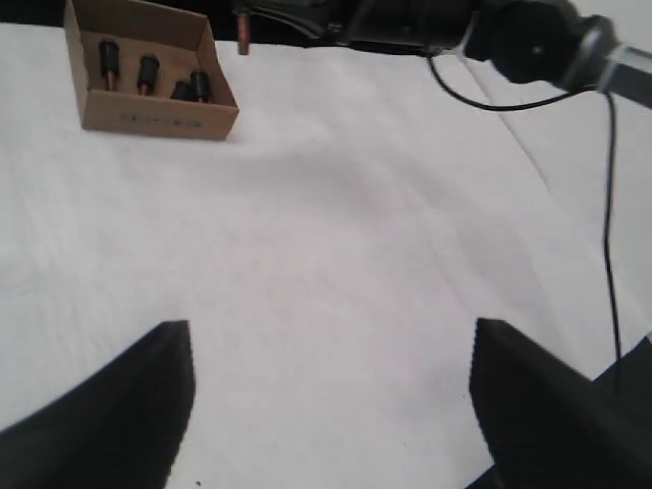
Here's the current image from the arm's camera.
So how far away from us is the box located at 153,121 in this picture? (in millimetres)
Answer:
505 millimetres.
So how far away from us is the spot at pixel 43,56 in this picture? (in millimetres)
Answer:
512 millimetres.
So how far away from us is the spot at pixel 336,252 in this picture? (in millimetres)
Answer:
554 millimetres.
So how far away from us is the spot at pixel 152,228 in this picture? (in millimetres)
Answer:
465 millimetres.
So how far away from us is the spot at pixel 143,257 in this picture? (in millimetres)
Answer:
445 millimetres.
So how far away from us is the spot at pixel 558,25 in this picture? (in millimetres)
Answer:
373 millimetres.
